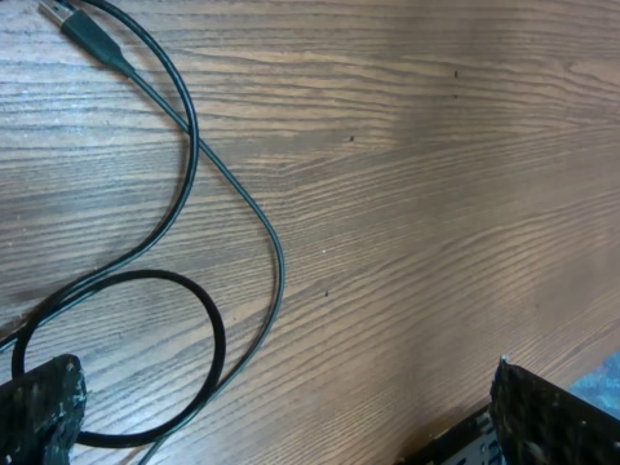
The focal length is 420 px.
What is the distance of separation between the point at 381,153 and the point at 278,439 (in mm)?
236

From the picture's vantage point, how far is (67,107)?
211 millimetres

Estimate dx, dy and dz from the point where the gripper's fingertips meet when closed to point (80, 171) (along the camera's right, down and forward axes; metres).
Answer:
(-0.118, -0.067, 0.123)

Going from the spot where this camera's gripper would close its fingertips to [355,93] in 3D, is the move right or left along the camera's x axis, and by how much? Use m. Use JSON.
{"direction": "right", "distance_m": 0.038}

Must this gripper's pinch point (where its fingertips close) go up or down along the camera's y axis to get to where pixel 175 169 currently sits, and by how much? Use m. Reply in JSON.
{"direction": "up", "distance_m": 0.071}

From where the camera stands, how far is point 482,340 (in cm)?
45.4

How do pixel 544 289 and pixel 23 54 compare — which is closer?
pixel 23 54

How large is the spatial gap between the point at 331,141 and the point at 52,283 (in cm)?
20.1

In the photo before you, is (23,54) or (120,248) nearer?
(23,54)

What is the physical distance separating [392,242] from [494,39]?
223mm

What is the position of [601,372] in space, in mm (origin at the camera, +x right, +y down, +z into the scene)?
(527, 254, 773)

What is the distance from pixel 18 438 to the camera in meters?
0.072

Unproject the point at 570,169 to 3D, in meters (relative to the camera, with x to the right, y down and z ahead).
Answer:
(0.314, -0.076, 0.515)

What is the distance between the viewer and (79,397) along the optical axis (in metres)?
0.092

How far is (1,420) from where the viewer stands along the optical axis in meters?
0.067

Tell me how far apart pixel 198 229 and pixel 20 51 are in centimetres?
12.8

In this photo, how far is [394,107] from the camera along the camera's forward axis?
34.0cm

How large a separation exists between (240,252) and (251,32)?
0.460 feet

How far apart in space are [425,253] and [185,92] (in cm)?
25.0

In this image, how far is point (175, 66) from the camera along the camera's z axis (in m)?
0.232

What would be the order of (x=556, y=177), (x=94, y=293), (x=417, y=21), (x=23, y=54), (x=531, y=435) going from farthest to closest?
(x=556, y=177)
(x=417, y=21)
(x=94, y=293)
(x=23, y=54)
(x=531, y=435)

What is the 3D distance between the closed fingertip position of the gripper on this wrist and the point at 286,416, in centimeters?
24.7

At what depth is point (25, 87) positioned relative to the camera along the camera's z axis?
0.655ft

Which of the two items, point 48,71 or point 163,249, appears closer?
point 48,71

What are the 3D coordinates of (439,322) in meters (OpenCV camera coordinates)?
(0.124, 0.086, 0.408)

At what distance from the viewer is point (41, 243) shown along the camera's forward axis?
212 millimetres

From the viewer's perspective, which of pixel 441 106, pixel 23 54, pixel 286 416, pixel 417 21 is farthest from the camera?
pixel 441 106
